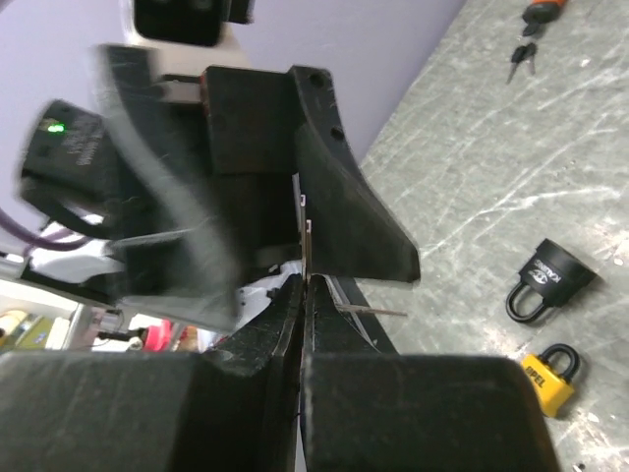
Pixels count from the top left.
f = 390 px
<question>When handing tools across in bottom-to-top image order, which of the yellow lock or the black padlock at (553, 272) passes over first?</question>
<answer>the yellow lock</answer>
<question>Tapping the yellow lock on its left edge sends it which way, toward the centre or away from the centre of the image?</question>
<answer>away from the centre</answer>
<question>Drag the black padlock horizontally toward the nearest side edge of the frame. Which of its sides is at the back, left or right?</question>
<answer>left</answer>
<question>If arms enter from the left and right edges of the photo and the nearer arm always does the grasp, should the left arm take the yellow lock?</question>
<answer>no</answer>
